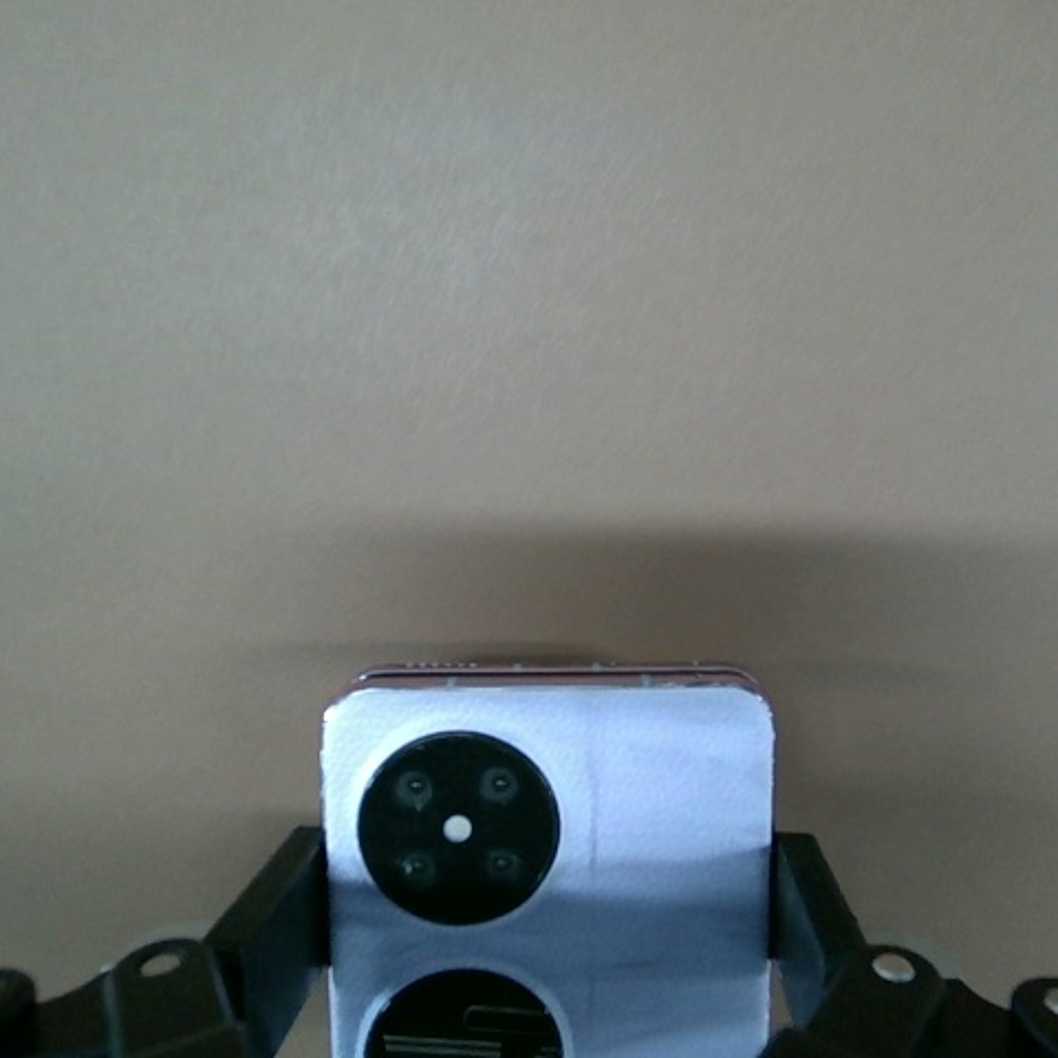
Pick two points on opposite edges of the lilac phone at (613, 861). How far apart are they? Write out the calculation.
True span ~ 7.1 cm
Edge pixels: (329, 861), (768, 861)
Apparent span = 768 - 329 = 439 px
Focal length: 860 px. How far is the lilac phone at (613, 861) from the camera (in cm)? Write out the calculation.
Depth = focal length * true span / apparent span = 860 * 7.1 / 439 = 13.9 cm
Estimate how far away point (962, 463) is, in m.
0.179
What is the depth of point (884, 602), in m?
0.184
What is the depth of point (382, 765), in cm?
13.5
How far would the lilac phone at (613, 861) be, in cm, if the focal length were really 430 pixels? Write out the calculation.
Depth = focal length * true span / apparent span = 430 * 7.1 / 439 = 7.0 cm
